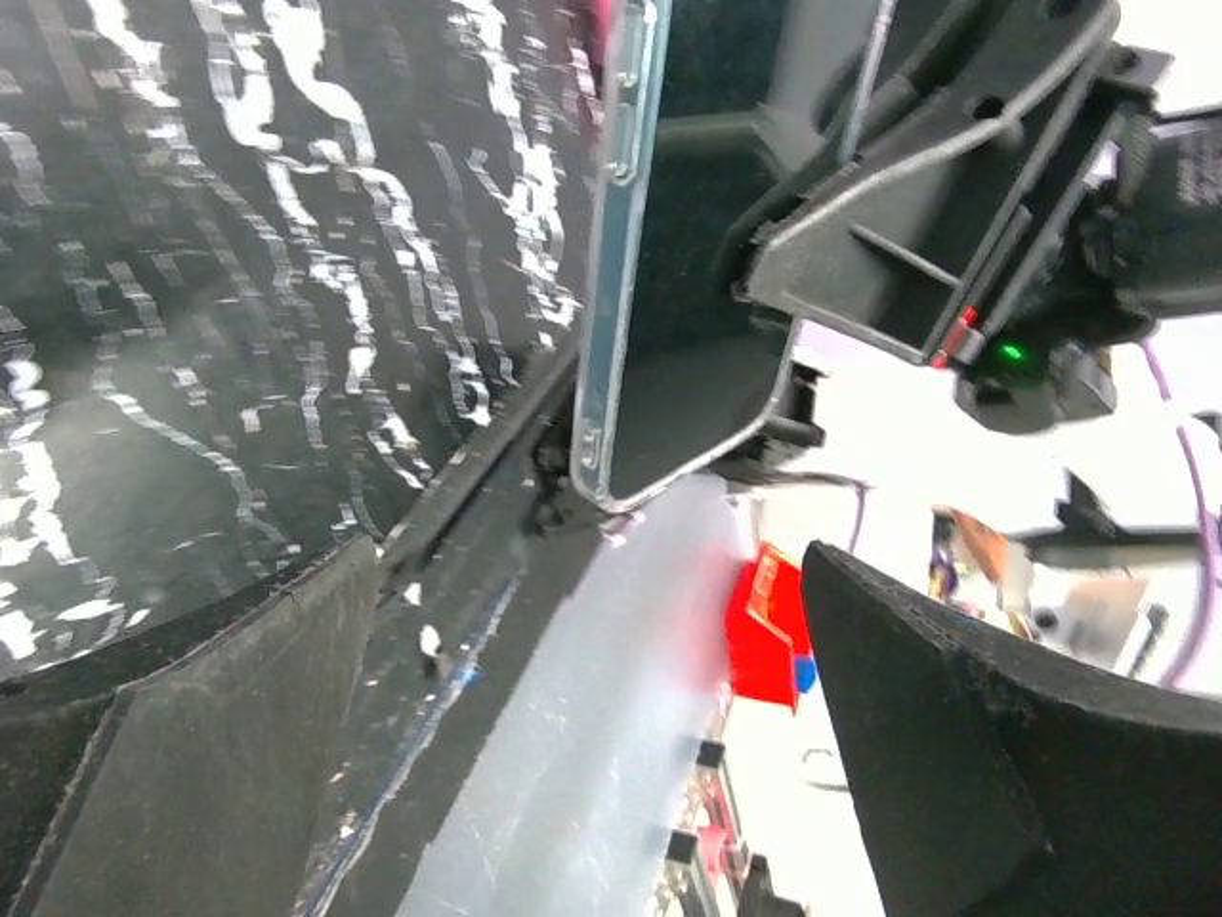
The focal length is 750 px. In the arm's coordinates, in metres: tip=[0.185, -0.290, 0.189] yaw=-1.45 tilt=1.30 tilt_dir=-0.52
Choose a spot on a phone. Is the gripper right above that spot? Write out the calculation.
Phone: at (711, 85)
Where the gripper would land: (74, 522)
Gap right in the picture: about -0.006 m (measured parallel to the ground, though from here the point appears right of the landing spot)
Gap up in the picture: about 0.087 m
Picture right, in the arm's axes = (cos(yaw), sin(yaw)) = (cos(-1.45), sin(-1.45)) = (0.121, -0.993)
Picture up, in the arm's axes = (-sin(yaw), cos(yaw)) = (0.993, 0.121)
Move = gap right * picture right + gap up * picture up = -0.006 * (0.121, -0.993) + 0.087 * (0.993, 0.121) = (0.086, 0.016) m
Goal = tip + move = (0.185, -0.290) + (0.086, 0.016) = (0.271, -0.274) m
Length of the move = sqrt(0.086^2 + 0.016^2) = 0.087 m
Lined up (within 0.02 m)? 0.087 >= 0.02, so no
